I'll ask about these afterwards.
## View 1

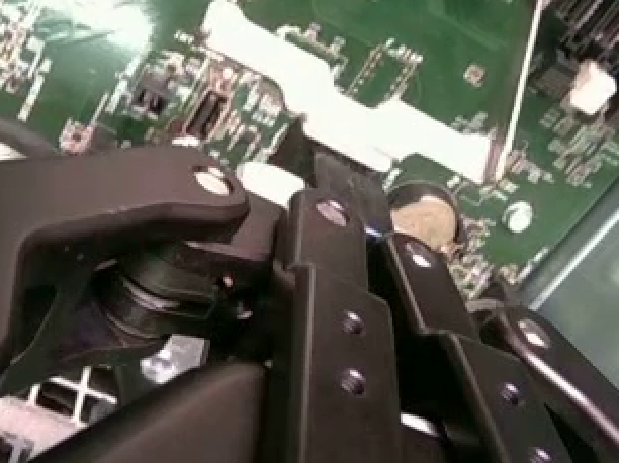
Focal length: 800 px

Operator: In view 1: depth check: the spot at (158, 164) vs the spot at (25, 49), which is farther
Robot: the spot at (25, 49)
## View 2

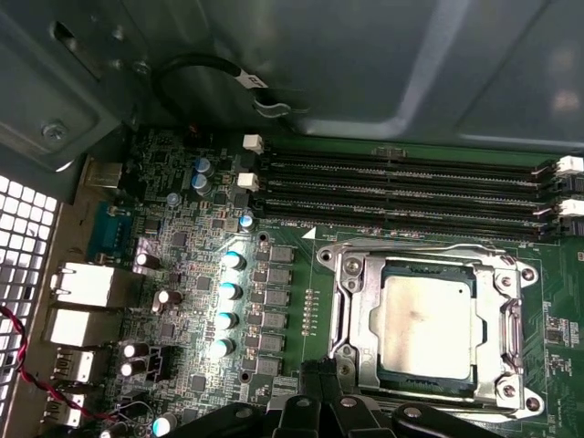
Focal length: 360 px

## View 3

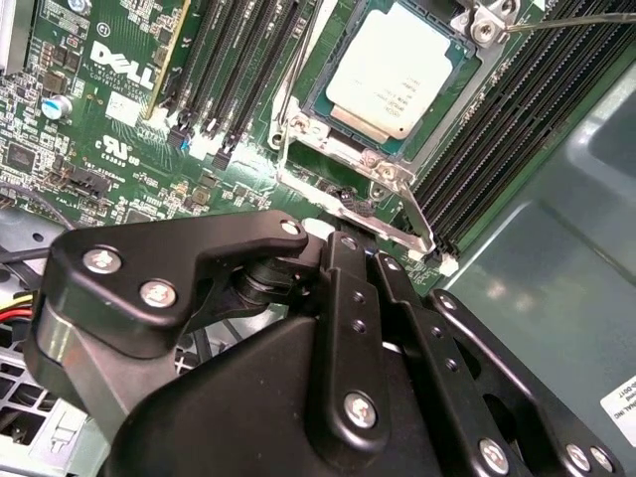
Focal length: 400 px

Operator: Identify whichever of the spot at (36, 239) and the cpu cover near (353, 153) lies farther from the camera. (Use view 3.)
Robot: the spot at (36, 239)
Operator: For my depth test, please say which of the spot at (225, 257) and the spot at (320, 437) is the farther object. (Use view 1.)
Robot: the spot at (225, 257)
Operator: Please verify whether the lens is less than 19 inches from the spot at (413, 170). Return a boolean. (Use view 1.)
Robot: true
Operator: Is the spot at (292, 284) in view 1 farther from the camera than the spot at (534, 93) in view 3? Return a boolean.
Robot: false
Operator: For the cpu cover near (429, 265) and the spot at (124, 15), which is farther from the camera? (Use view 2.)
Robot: the cpu cover near (429, 265)
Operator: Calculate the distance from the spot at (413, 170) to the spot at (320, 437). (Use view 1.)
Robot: 5.4 inches
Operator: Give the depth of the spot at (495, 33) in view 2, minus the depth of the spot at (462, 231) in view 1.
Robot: -3.9 inches
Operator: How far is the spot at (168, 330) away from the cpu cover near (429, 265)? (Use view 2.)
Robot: 5.1 inches
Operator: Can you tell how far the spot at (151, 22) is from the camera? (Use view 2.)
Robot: 5.1 inches
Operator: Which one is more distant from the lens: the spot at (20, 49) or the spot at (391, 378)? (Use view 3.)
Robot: the spot at (20, 49)
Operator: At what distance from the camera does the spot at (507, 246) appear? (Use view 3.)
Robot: 7.6 inches
